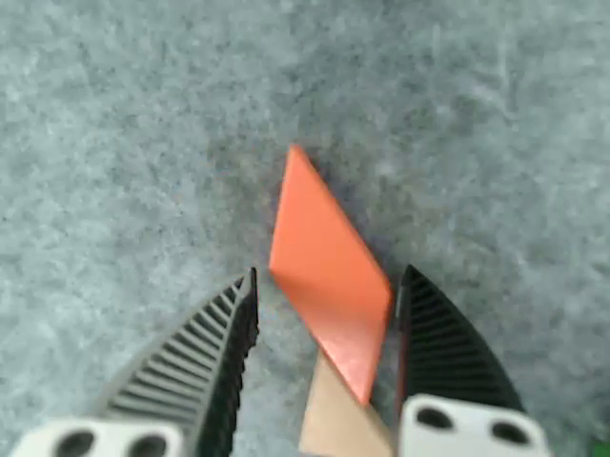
From where the picture was taken, the spot at (x=516, y=43) is about 11 centimeters away.
Along the camera's viewing axis, the spot at (x=261, y=160) is 12 centimeters out.
The Euclidean distance from the spot at (x=261, y=160) to the spot at (x=385, y=114) measures 4 centimeters.
